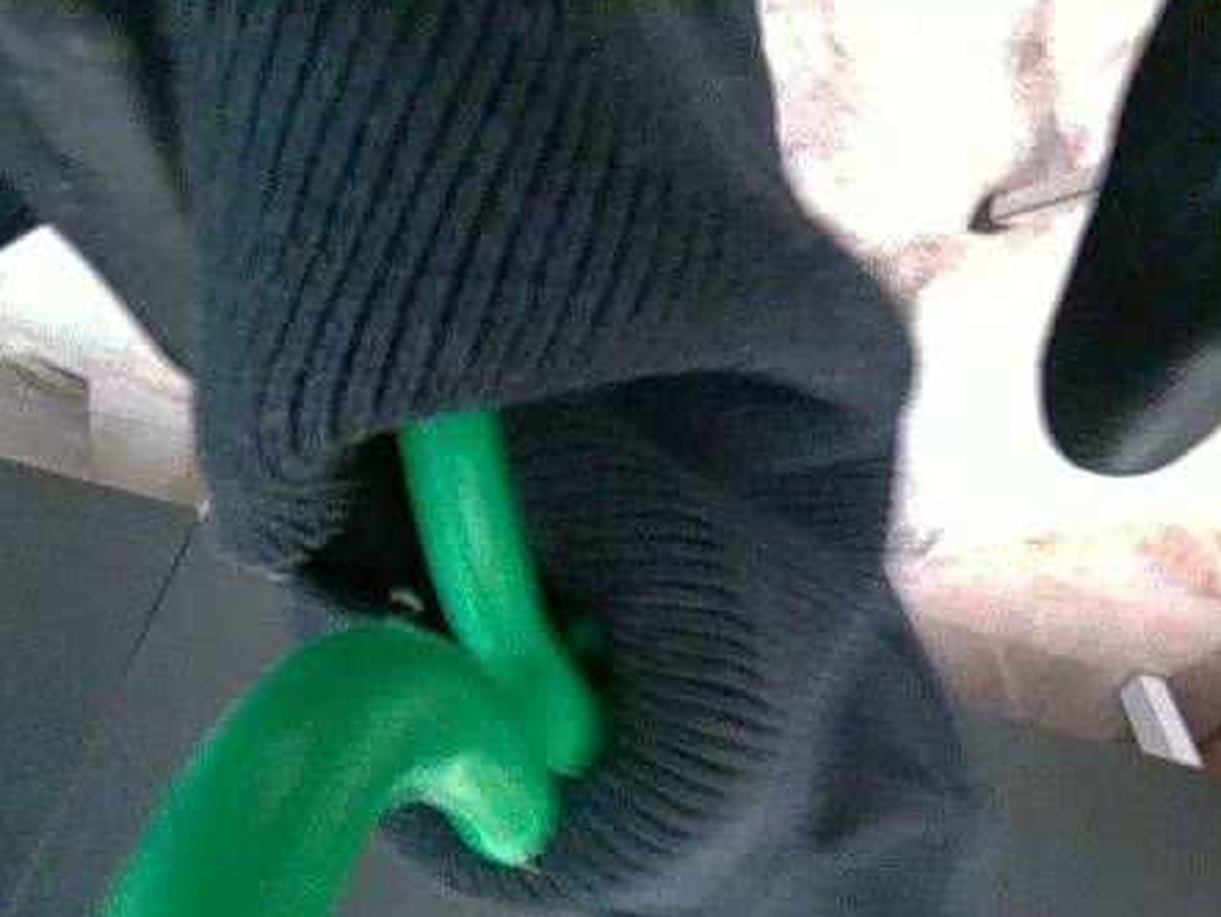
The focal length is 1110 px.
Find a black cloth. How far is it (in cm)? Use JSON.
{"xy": [470, 100], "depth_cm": 5.3}
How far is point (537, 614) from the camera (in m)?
0.074
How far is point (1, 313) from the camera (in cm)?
92.5
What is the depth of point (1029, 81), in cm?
81.9
